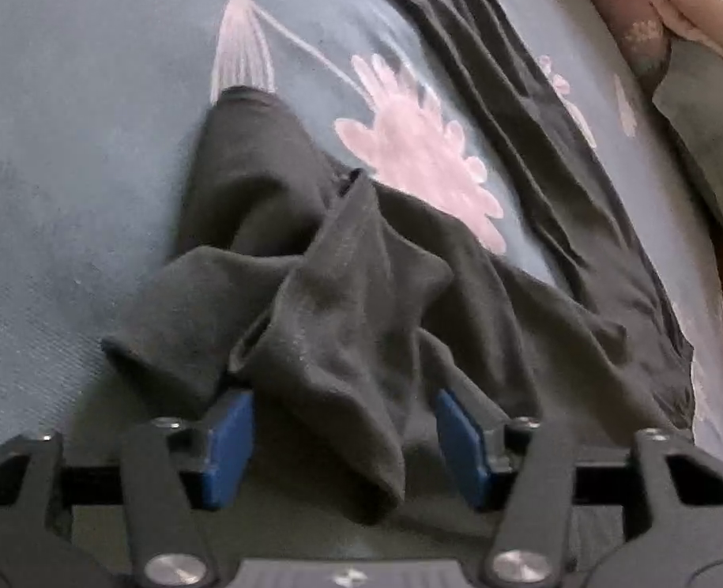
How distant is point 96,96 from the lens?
171 mm

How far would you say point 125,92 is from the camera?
18.0 cm

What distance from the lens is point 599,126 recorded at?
614 millimetres

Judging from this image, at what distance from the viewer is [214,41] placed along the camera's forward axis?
0.21 meters

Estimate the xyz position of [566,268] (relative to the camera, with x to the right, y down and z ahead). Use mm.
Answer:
(153, -18, 425)

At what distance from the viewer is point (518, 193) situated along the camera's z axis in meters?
0.40

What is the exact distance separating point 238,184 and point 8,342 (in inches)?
3.38

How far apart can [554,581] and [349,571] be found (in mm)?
24

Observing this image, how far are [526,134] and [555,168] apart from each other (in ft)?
0.14

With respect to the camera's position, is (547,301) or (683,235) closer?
(547,301)

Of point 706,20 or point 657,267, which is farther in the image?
point 706,20

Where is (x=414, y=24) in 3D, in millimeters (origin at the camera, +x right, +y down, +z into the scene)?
(35, -173, 352)

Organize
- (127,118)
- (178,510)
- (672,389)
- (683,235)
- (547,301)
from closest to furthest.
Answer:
(178,510) → (127,118) → (547,301) → (672,389) → (683,235)

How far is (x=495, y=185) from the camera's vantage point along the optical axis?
0.38m

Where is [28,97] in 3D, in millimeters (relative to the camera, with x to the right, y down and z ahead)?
(-102, -59, 153)

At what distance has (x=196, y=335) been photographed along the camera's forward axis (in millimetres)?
156

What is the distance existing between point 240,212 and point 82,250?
0.05 meters

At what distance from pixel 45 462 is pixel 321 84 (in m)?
0.22

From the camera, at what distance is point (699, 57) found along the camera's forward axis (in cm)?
89.4

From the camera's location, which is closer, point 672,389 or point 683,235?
point 672,389

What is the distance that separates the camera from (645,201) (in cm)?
69.7

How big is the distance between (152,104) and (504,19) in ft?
1.25

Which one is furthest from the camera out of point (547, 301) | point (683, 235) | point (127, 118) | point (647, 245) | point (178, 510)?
point (683, 235)
